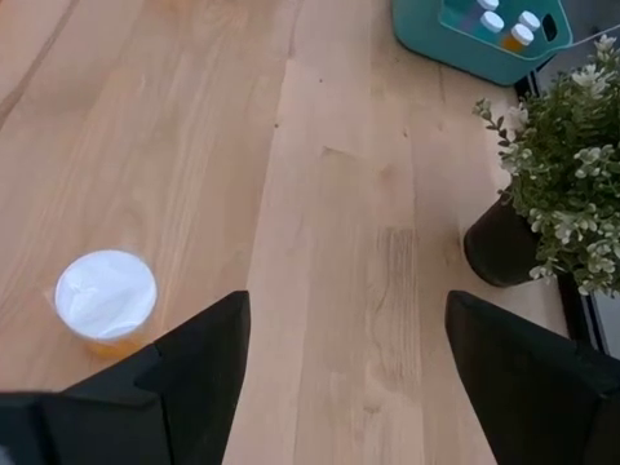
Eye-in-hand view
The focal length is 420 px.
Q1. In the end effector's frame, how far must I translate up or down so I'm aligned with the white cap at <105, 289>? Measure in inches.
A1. It's 1.6 inches down.

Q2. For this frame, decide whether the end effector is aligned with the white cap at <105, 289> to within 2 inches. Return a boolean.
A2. false

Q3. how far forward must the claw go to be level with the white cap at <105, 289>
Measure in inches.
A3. 3.2 inches along the approach axis.

